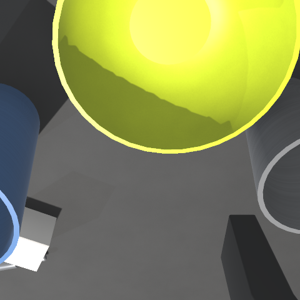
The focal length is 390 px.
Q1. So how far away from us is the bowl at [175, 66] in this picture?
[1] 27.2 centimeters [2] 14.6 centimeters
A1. 1

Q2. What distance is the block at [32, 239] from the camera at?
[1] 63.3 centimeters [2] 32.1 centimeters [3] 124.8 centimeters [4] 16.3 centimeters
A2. 2

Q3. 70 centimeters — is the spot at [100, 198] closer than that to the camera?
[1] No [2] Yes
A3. 2

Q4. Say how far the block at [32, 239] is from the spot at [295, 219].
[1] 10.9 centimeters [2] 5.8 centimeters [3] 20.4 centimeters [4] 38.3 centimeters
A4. 3

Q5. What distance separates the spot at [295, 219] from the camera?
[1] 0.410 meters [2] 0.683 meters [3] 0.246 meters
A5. 3

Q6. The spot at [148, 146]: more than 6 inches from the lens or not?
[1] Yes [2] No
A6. 1

